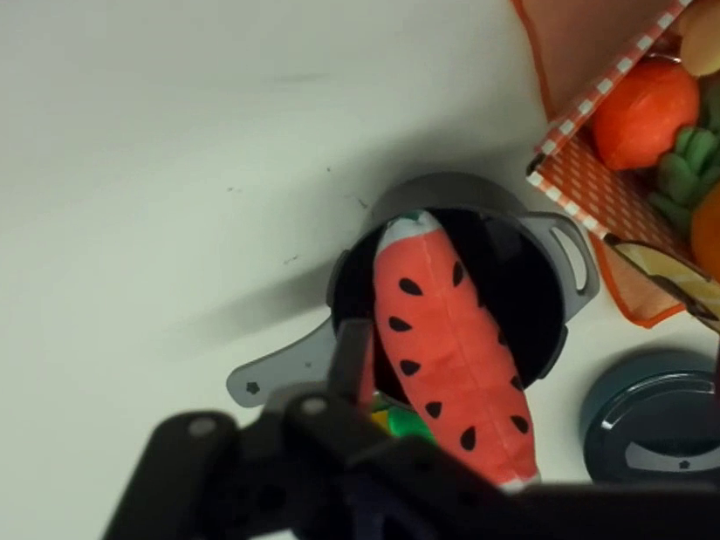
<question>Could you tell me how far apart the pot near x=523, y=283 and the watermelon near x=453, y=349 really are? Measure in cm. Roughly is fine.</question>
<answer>6 cm.</answer>
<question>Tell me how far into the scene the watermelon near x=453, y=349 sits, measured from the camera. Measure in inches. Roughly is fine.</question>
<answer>11 in.</answer>
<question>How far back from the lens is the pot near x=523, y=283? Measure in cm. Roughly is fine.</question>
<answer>32 cm.</answer>
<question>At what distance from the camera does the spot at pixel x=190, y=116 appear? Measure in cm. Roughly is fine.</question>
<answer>37 cm.</answer>
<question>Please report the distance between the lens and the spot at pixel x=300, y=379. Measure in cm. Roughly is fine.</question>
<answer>35 cm.</answer>
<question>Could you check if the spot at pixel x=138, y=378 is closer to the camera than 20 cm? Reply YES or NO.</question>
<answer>NO.</answer>
